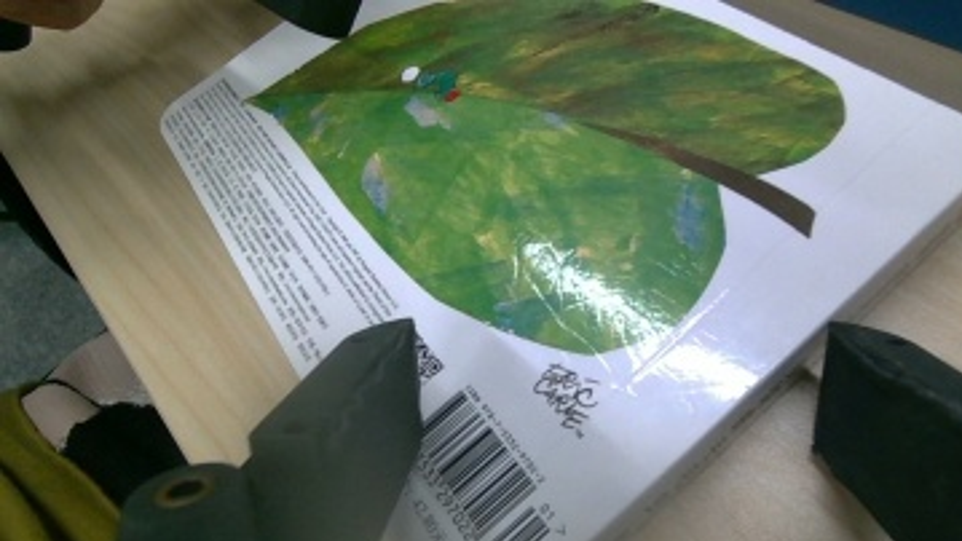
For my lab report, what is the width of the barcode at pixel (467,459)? 0.01 m
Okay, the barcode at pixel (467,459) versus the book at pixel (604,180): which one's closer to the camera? the barcode
